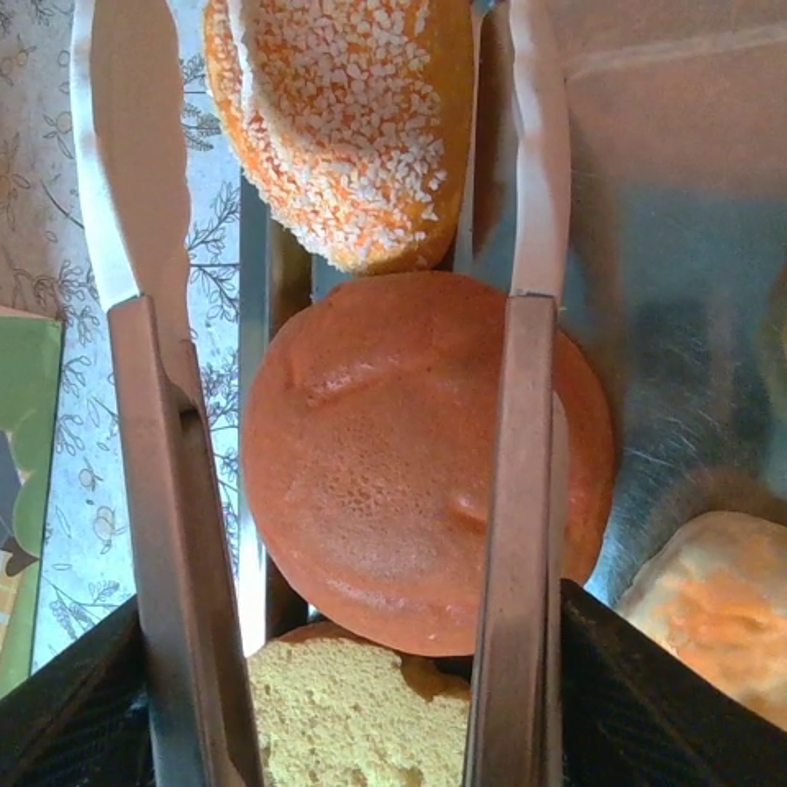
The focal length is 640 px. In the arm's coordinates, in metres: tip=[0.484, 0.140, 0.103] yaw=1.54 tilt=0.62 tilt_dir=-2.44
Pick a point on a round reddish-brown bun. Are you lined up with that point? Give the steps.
Round reddish-brown bun: pixel (423, 458)
Going straight down, the gripper lands at: (437, 550)
Error right in the picture ≈ -0.002 m
Error up in the picture ≈ 0.019 m
Picture right, in the arm's axes = (cos(yaw), sin(yaw)) = (cos(1.54), sin(1.54)) = (0.031, 1.000)
Picture up, in the arm's axes = (-sin(yaw), cos(yaw)) = (-1.000, 0.031)
Move = error right × picture right + error up × picture up = -0.002 × (0.031, 1.000) + 0.019 × (-1.000, 0.031) = (-0.019, -0.001) m
Goal = tip + move = (0.484, 0.140) + (-0.019, -0.001) = (0.465, 0.139) m
Length of the move = √((-0.019)² + (-0.001)²) = 0.019 m
Lined up (within 0.02 m)? 0.019 < 0.02, so yes
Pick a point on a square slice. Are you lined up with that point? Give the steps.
Square slice: pixel (358, 715)
Going straight down, the gripper lands at: (437, 550)
Error right in the picture ≈ -0.029 m
Error up in the picture ≈ -0.053 m
Picture right, in the arm's axes = (cos(yaw), sin(yaw)) = (cos(1.54), sin(1.54)) = (0.031, 1.000)
Picture up, in the arm's axes = (-sin(yaw), cos(yaw)) = (-1.000, 0.031)
Move = error right × picture right + error up × picture up = -0.029 × (0.031, 1.000) + (-0.053) × (-1.000, 0.031) = (0.052, -0.031) m
Goal = tip + move = (0.484, 0.140) + (0.052, -0.031) = (0.536, 0.109) m
Length of the move = √(0.052² + (-0.031)²) = 0.061 m
Lined up (within 0.02 m)? 0.061 ≥ 0.02, so no
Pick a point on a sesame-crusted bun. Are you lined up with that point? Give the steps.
Sesame-crusted bun: pixel (341, 115)
Going straight down, the gripper lands at: (437, 550)
Error right in the picture ≈ -0.019 m
Error up in the picture ≈ 0.091 m
Picture right, in the arm's axes = (cos(yaw), sin(yaw)) = (cos(1.54), sin(1.54)) = (0.031, 1.000)
Picture up, in the arm's axes = (-sin(yaw), cos(yaw)) = (-1.000, 0.031)
Move = error right × picture right + error up × picture up = -0.019 × (0.031, 1.000) + 0.091 × (-1.000, 0.031) = (-0.092, -0.016) m
Goal = tip + move = (0.484, 0.140) + (-0.092, -0.016) = (0.392, 0.124) m
Length of the move = √((-0.092)² + (-0.016)²) = 0.093 m
Lined up (within 0.02 m)? 0.093 ≥ 0.02, so no
